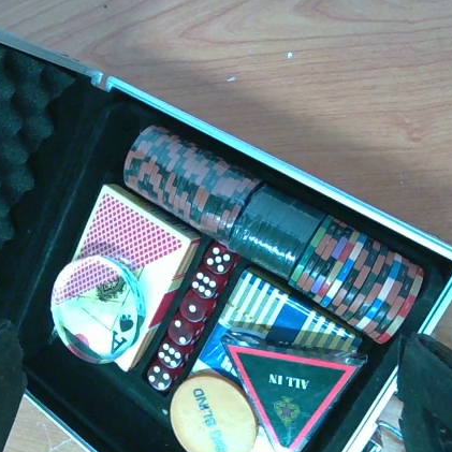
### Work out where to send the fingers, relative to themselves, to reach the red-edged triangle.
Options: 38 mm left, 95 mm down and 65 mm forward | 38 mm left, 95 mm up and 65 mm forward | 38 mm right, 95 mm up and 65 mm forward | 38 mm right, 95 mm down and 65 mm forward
38 mm right, 95 mm down and 65 mm forward

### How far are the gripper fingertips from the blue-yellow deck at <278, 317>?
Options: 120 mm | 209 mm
120 mm

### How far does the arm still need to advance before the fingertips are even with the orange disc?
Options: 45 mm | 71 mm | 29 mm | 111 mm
71 mm

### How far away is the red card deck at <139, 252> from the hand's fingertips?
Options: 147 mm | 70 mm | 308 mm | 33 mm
147 mm

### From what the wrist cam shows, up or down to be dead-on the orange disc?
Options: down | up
down

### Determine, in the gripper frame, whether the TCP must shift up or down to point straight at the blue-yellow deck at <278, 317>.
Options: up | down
down

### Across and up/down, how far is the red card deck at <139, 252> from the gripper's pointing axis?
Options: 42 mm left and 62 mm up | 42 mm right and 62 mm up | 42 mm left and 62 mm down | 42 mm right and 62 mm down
42 mm left and 62 mm down

